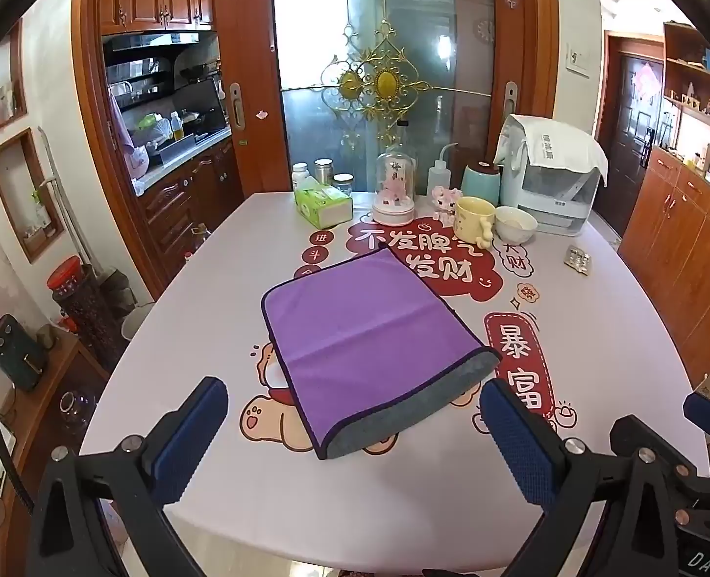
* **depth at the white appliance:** 0.612 metres
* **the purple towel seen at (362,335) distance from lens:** 0.467 metres
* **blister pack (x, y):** (579,259)
